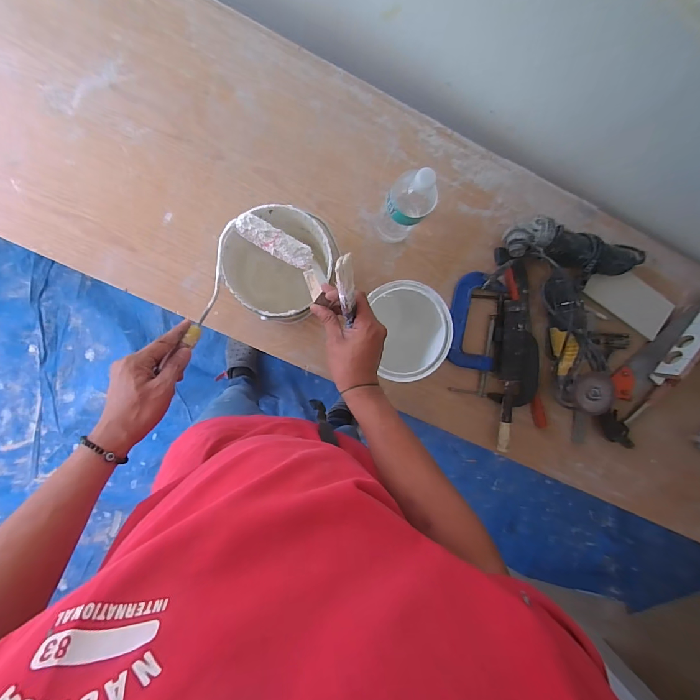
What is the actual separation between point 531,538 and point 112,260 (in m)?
1.800

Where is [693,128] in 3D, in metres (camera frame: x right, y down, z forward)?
(0.773, -0.498, 0.825)

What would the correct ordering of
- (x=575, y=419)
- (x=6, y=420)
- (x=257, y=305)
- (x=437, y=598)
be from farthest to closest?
(x=6, y=420), (x=575, y=419), (x=257, y=305), (x=437, y=598)

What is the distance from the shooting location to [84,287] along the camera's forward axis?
131.4 cm

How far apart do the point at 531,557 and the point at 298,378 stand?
1.307 metres

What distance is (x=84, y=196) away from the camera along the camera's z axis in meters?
0.733

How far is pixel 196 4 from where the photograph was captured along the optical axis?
2.366 ft

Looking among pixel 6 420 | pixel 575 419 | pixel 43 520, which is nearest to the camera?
pixel 43 520

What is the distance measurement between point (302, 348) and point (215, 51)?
24.50 inches

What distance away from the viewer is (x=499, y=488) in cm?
150.6

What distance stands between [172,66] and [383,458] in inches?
33.41

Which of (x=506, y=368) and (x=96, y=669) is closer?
(x=96, y=669)

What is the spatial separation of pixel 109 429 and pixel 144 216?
0.517m

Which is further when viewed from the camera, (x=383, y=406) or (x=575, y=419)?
(x=575, y=419)

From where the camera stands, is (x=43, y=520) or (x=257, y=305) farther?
(x=257, y=305)

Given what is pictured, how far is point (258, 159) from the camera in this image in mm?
757

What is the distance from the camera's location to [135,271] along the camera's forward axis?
0.755 meters

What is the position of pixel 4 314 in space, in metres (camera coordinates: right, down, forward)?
(-1.213, -0.123, 1.286)

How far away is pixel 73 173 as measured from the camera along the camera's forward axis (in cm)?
72.9

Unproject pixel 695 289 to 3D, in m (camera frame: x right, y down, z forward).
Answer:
(0.790, -0.138, 0.837)

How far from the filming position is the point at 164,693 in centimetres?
16.8

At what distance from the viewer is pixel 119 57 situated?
70.9cm

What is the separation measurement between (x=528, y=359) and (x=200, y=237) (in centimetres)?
74.2
